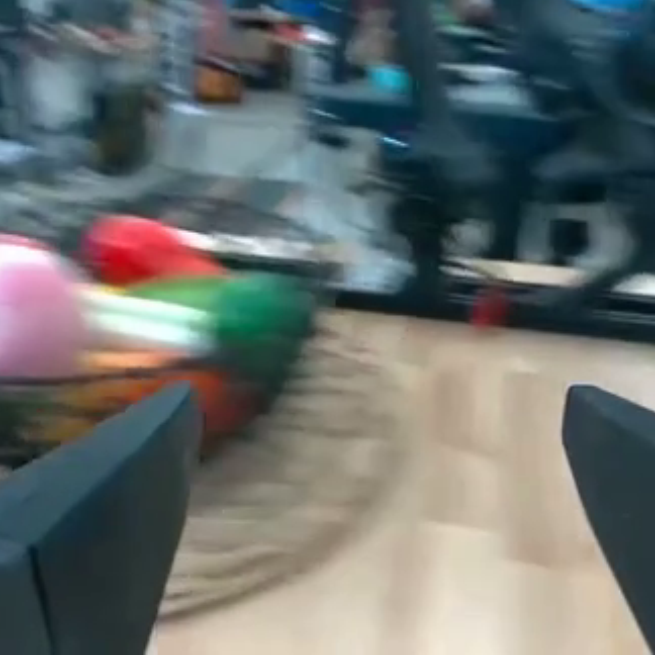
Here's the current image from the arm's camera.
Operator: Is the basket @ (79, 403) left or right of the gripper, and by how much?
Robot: Something like 13.7 centimeters left.
